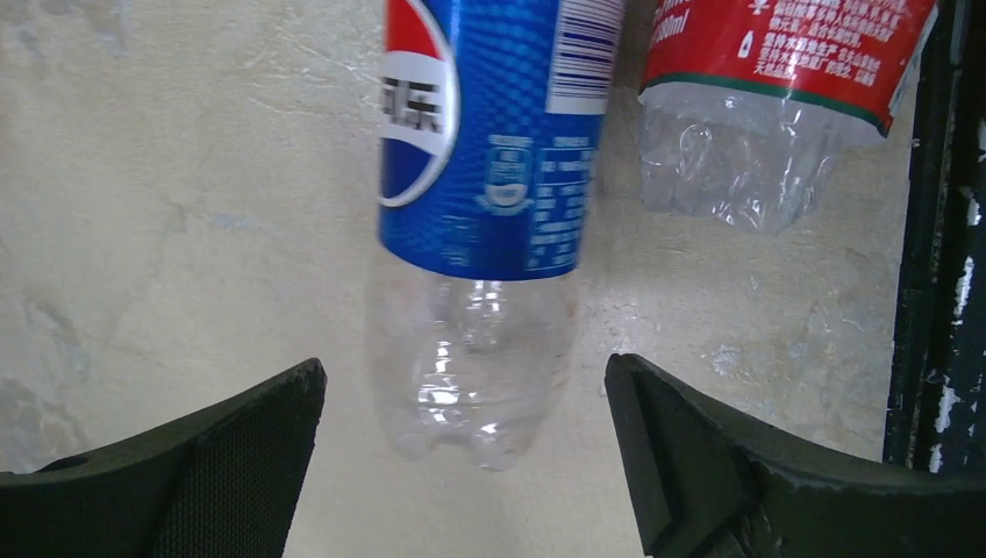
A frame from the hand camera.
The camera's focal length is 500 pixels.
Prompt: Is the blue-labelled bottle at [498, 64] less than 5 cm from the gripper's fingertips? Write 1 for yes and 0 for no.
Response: 0

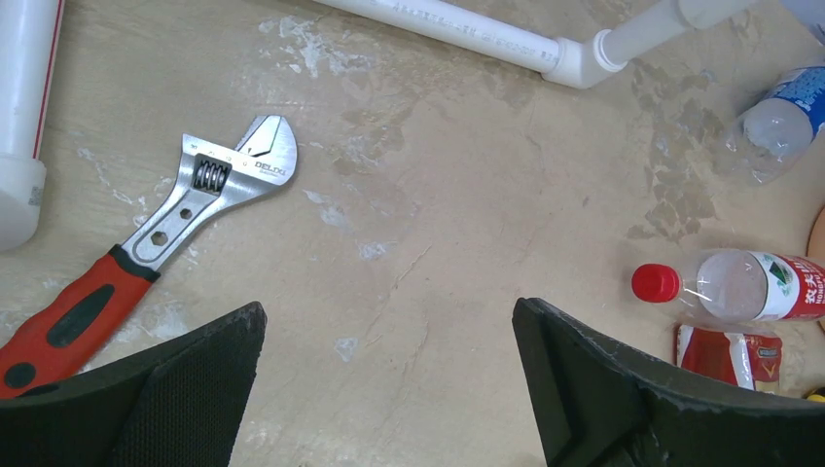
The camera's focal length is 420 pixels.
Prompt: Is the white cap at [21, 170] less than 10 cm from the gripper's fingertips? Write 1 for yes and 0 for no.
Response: 0

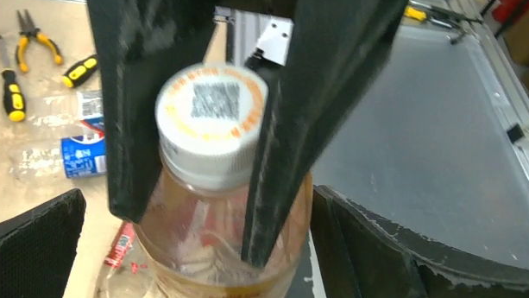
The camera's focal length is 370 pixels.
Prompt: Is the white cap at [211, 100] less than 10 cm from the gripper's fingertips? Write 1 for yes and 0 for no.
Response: 1

